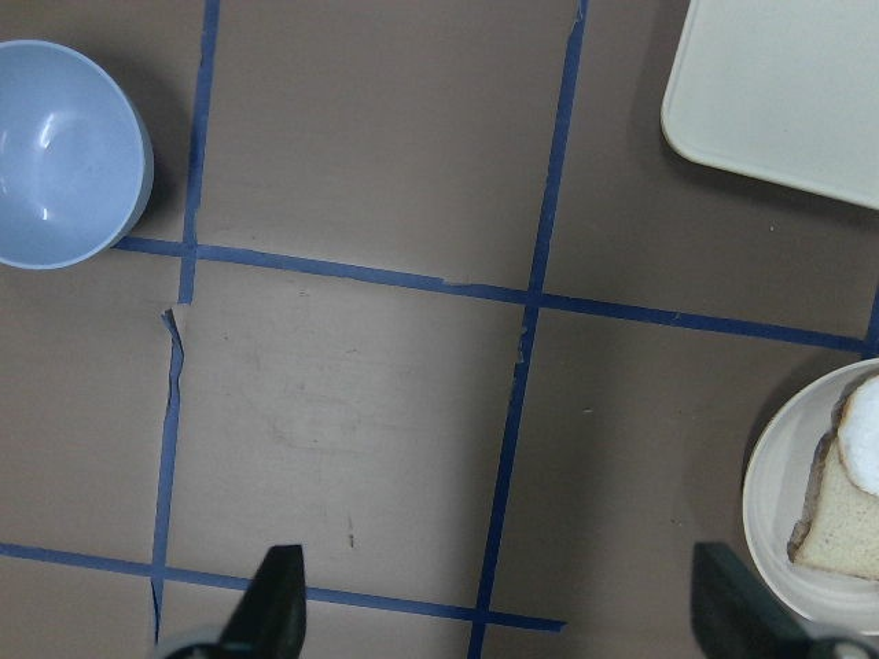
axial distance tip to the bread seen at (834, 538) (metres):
0.274
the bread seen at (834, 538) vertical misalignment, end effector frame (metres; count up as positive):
-0.119
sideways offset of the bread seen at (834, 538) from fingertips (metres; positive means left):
-0.259
